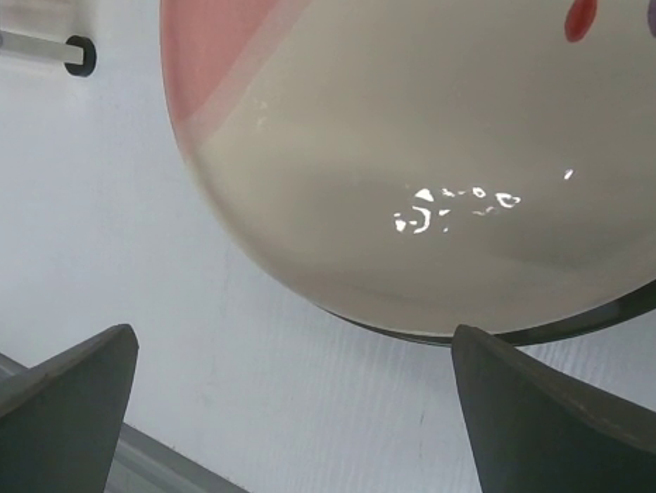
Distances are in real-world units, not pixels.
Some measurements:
<question>Between the point at (366, 333) and the point at (86, 244), what's the distance?</question>
<answer>Approx. 8.2 inches.</answer>
<question>Which is farther out, the point at (86, 244) or the point at (323, 404)?</question>
<answer>The point at (86, 244).</answer>
<question>Give me the direct distance from the point at (591, 119) to the point at (155, 309).</question>
<answer>Approx. 10.3 inches.</answer>
<question>Of the point at (155, 309) and the point at (366, 333), which has the smaller depth?</question>
<answer>The point at (366, 333).</answer>
<question>Do you think the point at (296, 304) or the point at (240, 0) is closer to the camera?</question>
<answer>The point at (240, 0).</answer>
